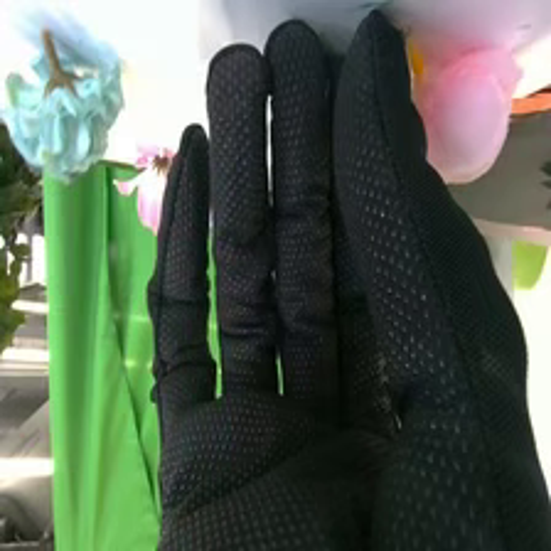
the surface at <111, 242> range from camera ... 129 cm
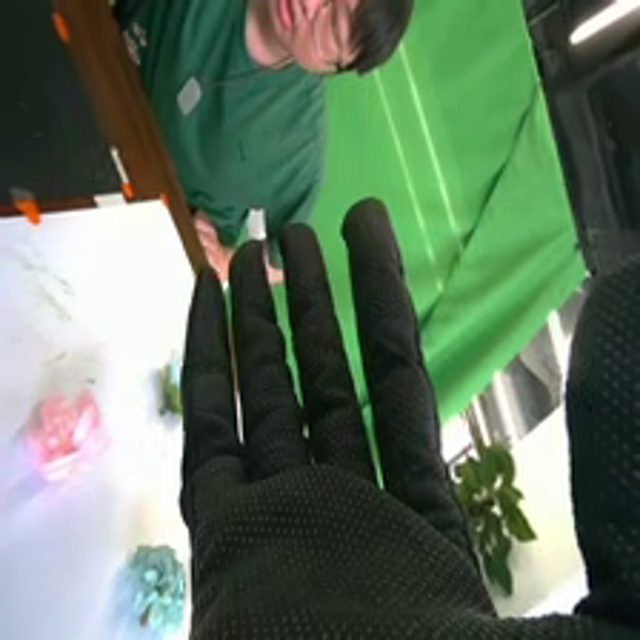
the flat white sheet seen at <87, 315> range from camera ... 27 cm
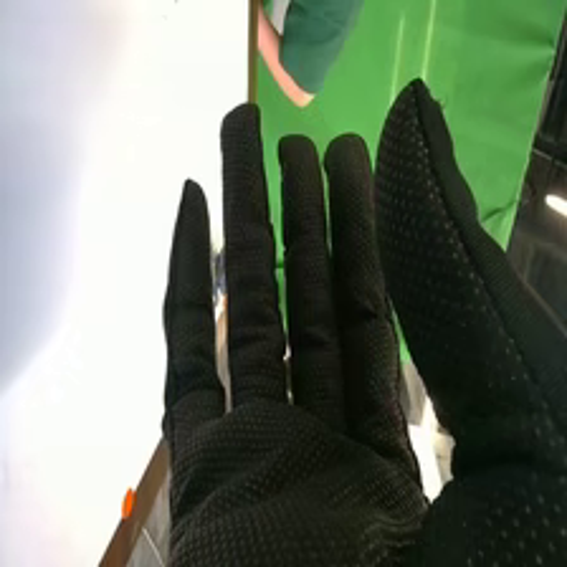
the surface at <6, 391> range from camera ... 13 cm
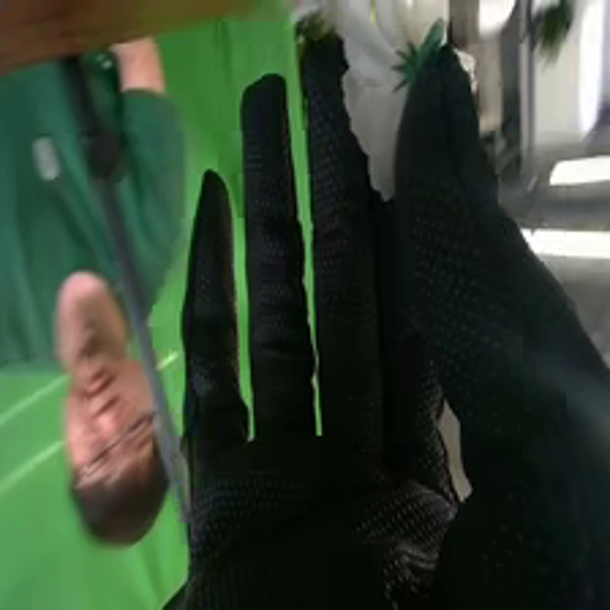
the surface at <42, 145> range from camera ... 53 cm
